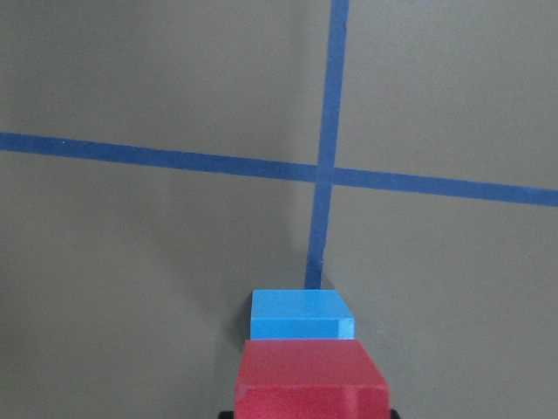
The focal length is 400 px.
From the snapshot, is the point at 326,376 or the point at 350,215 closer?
the point at 326,376

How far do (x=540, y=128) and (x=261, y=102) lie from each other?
0.165 meters

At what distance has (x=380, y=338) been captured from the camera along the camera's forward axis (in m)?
0.246

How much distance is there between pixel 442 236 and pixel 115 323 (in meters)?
0.200

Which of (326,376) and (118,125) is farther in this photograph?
(118,125)

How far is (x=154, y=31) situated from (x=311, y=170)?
0.378 ft

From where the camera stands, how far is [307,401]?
0.455ft

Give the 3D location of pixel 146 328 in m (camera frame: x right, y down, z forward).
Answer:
(-0.078, 0.069, 0.238)

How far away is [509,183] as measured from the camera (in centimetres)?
24.0

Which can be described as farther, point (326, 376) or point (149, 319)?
point (149, 319)

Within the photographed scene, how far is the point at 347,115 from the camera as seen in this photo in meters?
0.231

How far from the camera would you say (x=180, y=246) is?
0.769ft

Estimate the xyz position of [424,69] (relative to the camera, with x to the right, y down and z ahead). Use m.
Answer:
(0.083, -0.081, 0.231)

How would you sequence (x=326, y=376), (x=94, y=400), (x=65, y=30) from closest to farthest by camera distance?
(x=326, y=376) < (x=65, y=30) < (x=94, y=400)

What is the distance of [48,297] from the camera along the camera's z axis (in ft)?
0.766

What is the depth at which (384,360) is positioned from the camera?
248mm

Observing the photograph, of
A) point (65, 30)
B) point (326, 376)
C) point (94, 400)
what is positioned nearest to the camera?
point (326, 376)

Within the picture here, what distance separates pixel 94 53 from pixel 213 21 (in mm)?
67

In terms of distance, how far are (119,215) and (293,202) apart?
0.326 feet

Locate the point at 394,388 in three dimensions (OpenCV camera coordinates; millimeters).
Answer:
(71, 109, 250)

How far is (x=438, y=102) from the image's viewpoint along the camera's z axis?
0.765 ft

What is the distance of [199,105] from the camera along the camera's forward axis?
0.743 feet

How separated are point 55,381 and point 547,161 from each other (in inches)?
12.58
